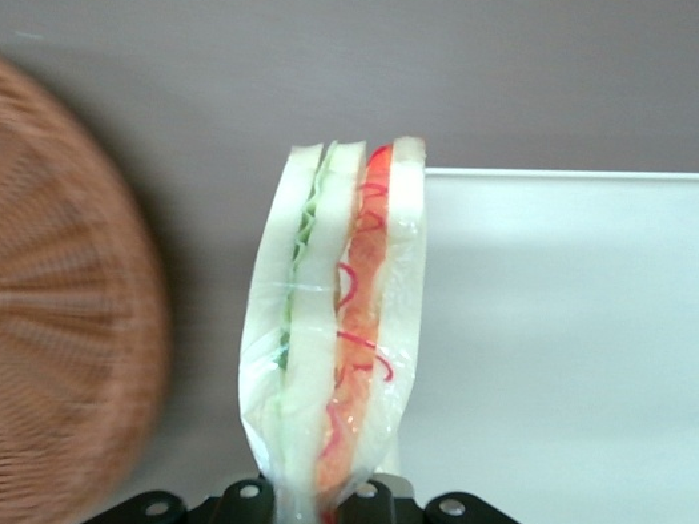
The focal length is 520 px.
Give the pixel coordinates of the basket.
(31, 318)
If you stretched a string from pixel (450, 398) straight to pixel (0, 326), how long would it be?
About 27.2 cm.
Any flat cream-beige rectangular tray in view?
yes
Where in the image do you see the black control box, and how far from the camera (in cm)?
I can't find the black control box in this picture.
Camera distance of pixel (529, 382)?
Roughly 31.2 cm.
